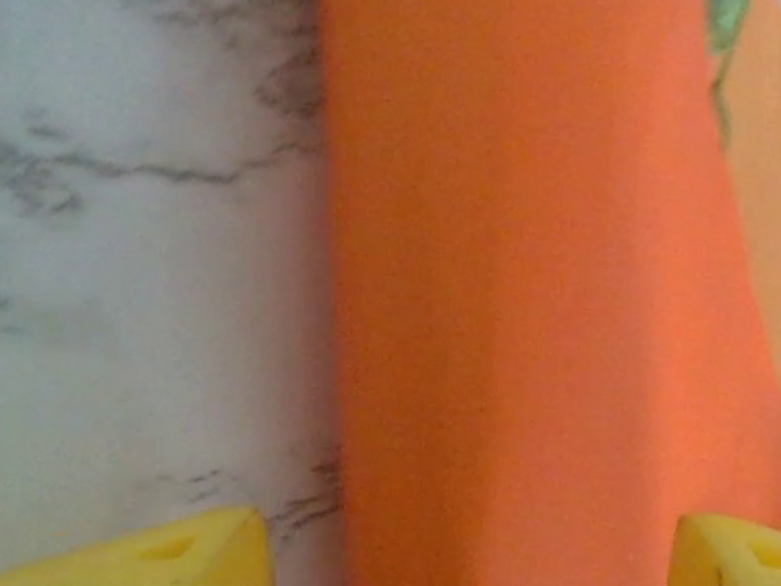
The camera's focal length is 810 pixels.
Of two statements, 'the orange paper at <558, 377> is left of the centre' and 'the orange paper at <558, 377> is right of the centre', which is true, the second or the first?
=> The second
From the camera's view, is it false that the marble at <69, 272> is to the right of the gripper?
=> Yes
